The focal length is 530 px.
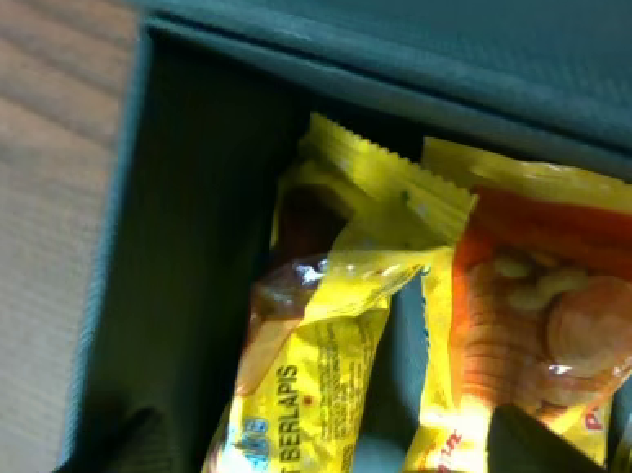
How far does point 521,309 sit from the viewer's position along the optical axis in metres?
0.104

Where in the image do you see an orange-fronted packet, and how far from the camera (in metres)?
(572, 322), 0.101 metres

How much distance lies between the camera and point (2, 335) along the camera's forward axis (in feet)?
0.600

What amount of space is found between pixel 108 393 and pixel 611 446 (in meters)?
0.106

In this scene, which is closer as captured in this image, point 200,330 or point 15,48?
point 200,330

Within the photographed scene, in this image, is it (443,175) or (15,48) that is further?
(15,48)

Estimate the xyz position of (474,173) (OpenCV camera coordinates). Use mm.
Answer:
(32, -13, 108)

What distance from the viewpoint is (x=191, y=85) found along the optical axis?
0.251 feet

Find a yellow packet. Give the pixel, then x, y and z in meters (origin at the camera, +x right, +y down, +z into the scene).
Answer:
(293,403), at (-0.005, 0.036, 0.113)

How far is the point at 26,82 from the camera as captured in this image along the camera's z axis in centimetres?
16.3

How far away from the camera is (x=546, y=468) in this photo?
7.0cm

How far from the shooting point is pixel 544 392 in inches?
4.06

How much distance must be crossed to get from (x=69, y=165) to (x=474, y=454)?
14.0 centimetres

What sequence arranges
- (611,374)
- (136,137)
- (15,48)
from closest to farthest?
(136,137)
(611,374)
(15,48)

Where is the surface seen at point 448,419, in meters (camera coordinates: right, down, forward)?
(0.029, 0.041, 0.115)

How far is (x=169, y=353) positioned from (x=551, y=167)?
0.262 feet

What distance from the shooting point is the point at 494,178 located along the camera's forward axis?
0.352 feet

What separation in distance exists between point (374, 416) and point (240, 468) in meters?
0.045

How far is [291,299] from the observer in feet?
0.352
